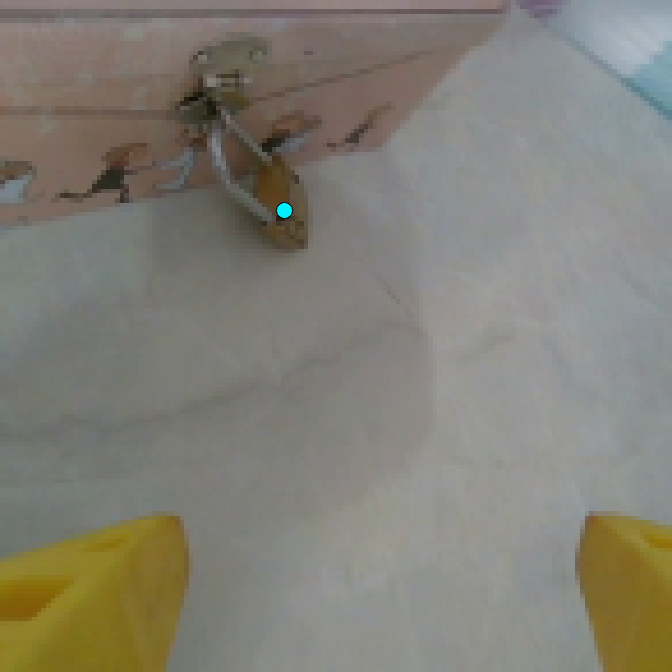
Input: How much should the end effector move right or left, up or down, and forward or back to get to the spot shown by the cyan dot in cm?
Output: 3.4 to the left; 2.7 up; 12.9 forward
